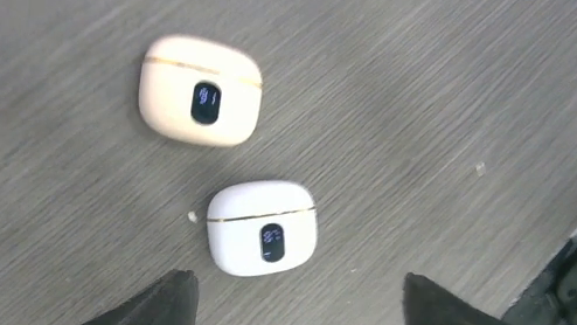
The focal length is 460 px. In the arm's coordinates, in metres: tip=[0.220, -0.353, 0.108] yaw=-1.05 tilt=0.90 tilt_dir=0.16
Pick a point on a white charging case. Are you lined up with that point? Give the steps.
White charging case: pixel (263, 229)
Spot straight below the gripper: (240, 257)
Gap right in the picture: about 0.011 m
Gap up in the picture: about 0.012 m
Picture right, in the arm's axes = (cos(yaw), sin(yaw)) = (cos(-1.05), sin(-1.05)) = (0.498, -0.867)
Picture up, in the arm's axes = (-sin(yaw), cos(yaw)) = (0.867, 0.498)
Move = gap right * picture right + gap up * picture up = 0.011 * (0.498, -0.867) + 0.012 * (0.867, 0.498) = (0.016, -0.004) m
Goal = tip + move = (0.220, -0.353) + (0.016, -0.004) = (0.236, -0.357) m
Distance to move = sqrt(0.016^2 + (-0.004)^2) = 0.016 m
Lined up (within 0.02 m)? 0.016 < 0.02, so yes
